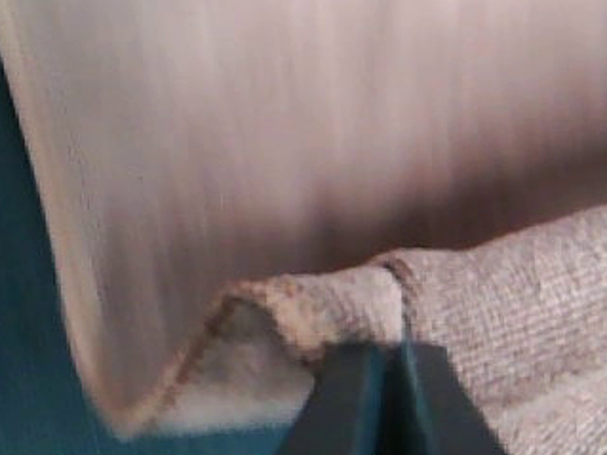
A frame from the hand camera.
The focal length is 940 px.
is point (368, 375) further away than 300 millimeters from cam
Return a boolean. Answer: false
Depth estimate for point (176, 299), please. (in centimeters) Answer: 19.2 centimeters
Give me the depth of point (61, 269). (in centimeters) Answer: 18.4 centimeters
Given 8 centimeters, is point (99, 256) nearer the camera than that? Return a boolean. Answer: false
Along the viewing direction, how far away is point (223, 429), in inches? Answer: 7.7 inches
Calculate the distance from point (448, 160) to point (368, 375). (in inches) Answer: 4.6 inches
